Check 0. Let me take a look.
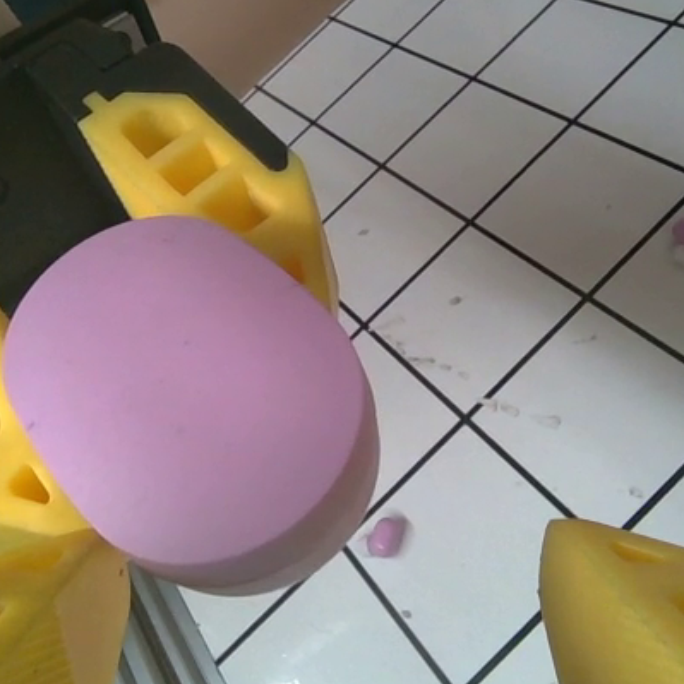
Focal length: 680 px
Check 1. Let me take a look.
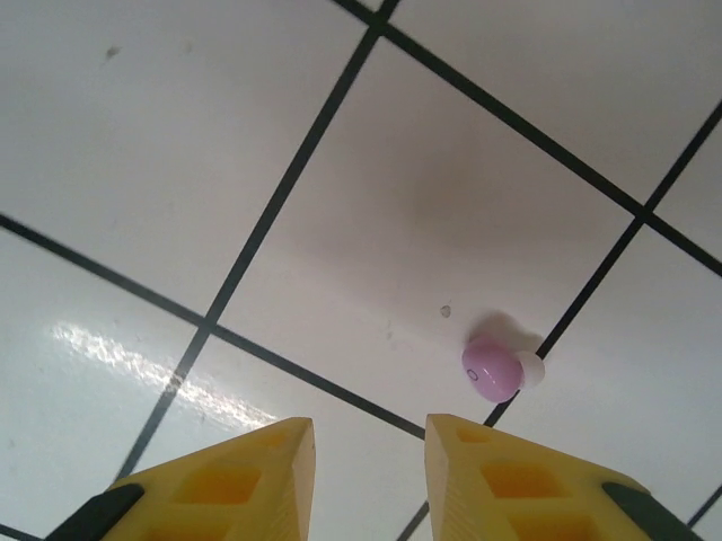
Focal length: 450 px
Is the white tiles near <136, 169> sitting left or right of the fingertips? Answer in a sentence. The answer is left.
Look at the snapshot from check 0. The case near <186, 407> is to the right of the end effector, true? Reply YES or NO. NO
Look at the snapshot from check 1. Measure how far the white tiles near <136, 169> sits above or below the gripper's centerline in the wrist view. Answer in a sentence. It's 4.3 cm up.
